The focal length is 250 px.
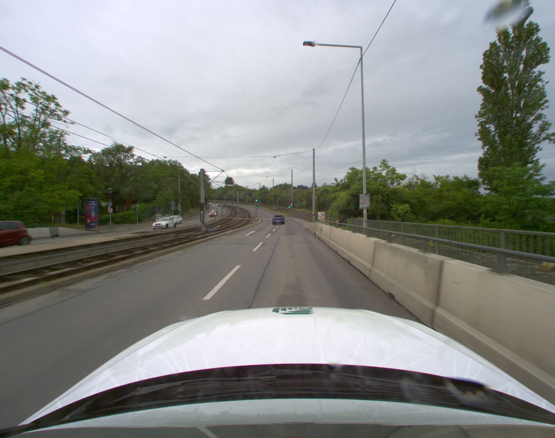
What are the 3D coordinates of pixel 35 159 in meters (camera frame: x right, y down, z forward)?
(-22.22, -5.48, 23.87)

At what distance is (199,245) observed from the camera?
12586mm

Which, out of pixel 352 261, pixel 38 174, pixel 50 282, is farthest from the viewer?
pixel 38 174

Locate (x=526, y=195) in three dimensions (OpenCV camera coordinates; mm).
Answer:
(20878, -1968, 19655)

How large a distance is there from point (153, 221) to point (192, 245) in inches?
1893

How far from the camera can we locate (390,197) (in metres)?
23.2

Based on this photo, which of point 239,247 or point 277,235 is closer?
point 239,247

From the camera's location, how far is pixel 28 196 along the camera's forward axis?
2303 centimetres

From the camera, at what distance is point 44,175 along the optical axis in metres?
27.1

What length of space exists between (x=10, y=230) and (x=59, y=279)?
41.9 feet

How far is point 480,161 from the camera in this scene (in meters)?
30.5

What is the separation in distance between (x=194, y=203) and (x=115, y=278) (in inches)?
3093

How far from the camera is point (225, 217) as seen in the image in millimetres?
59360

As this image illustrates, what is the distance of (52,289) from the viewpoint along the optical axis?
212 inches

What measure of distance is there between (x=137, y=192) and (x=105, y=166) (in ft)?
27.0

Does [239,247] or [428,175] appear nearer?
[239,247]

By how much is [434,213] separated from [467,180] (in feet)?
26.1

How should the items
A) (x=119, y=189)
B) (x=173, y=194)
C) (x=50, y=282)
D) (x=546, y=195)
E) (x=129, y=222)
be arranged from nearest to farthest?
(x=50, y=282), (x=546, y=195), (x=129, y=222), (x=119, y=189), (x=173, y=194)

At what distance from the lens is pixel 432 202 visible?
2503cm

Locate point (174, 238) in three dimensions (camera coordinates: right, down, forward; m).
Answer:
(-6.68, 1.27, 16.63)

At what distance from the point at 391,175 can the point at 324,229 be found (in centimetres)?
1027

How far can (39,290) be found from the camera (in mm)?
5133

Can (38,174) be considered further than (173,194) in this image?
No
